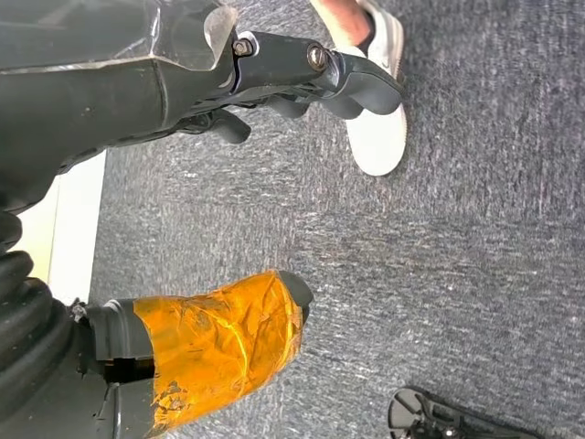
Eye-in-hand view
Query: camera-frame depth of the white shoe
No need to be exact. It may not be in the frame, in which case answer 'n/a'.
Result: 24 in
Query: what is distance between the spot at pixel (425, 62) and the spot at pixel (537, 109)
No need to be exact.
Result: 7 in
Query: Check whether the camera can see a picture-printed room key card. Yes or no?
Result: No
